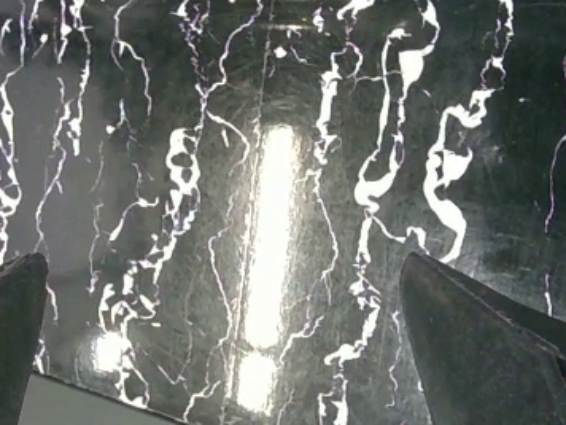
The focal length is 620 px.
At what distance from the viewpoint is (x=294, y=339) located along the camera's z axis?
40.2 centimetres

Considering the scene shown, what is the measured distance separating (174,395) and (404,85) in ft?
0.853

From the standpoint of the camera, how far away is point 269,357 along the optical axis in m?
0.409

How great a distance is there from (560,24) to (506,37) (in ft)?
0.087

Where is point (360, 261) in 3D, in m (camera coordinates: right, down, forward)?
(0.045, 0.029, 0.382)

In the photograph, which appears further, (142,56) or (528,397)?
(142,56)

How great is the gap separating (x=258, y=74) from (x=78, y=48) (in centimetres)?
14.3

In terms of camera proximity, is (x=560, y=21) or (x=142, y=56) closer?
(x=560, y=21)

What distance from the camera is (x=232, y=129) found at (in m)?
0.401

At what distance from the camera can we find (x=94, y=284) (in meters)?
0.452

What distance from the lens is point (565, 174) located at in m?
0.339

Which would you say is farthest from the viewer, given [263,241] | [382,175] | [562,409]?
[263,241]

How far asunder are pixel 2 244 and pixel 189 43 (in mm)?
225

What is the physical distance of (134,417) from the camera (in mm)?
448

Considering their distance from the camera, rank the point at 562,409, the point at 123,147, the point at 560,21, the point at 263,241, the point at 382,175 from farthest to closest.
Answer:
the point at 123,147
the point at 263,241
the point at 382,175
the point at 560,21
the point at 562,409

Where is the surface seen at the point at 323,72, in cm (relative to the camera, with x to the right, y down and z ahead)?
(2.4, -8.5, 37.7)

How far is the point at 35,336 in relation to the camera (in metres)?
0.140

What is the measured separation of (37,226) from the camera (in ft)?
1.527

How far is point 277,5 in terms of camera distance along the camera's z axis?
15.05 inches

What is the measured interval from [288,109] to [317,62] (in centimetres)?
3.3

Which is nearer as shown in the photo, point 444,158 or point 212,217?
point 444,158

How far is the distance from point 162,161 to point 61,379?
19.3 cm

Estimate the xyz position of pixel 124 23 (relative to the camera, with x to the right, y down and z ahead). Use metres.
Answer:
(-0.110, -0.132, 0.421)
